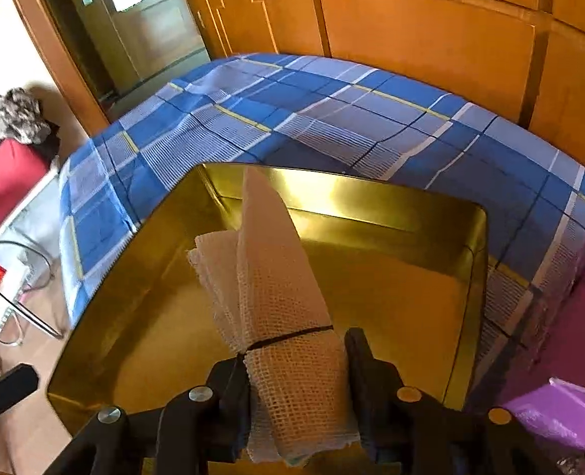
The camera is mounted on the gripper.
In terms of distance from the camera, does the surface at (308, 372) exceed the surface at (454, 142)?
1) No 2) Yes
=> 1
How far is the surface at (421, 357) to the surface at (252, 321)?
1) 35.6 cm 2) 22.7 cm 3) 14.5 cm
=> 3
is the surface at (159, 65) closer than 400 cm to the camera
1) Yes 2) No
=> 1
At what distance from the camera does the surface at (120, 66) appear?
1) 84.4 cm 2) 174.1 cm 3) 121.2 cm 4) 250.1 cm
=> 4
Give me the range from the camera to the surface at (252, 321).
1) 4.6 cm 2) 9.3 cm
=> 2
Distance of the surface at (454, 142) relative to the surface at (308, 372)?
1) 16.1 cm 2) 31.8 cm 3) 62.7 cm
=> 2
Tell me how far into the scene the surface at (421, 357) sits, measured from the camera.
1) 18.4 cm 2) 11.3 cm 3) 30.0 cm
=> 1
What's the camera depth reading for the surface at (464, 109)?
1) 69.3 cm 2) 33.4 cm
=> 2
